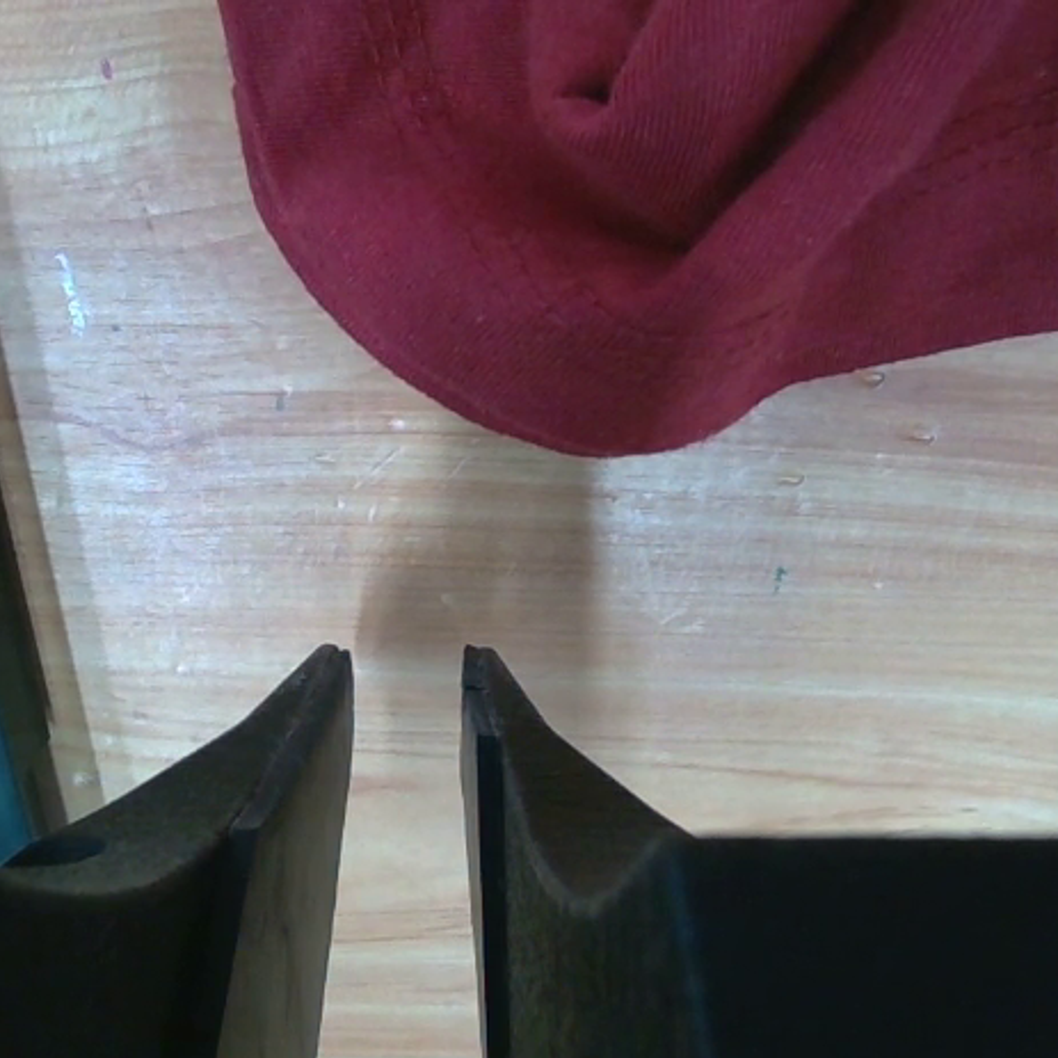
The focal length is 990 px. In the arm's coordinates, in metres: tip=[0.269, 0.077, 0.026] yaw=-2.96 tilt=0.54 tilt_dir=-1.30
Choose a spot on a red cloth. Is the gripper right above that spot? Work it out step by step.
Red cloth: pixel (636, 211)
Spot straight below the gripper: (410, 643)
Gap right in the picture ~ 0.027 m
Gap up in the picture ~ 0.066 m
Picture right, in the arm's axes = (cos(yaw), sin(yaw)) = (cos(-2.96), sin(-2.96)) = (-0.984, -0.181)
Picture up, in the arm's axes = (-sin(yaw), cos(yaw)) = (0.181, -0.984)
Move = gap right * picture right + gap up * picture up = 0.027 * (-0.984, -0.181) + 0.066 * (0.181, -0.984) = (-0.015, -0.070) m
Goal = tip + move = (0.269, 0.077) + (-0.015, -0.070) = (0.254, 0.007) m
Distance to move = sqrt((-0.015)**2 + (-0.070)**2) = 0.072 m
Lined up (within 0.02 m)? 0.072 >= 0.02, so no
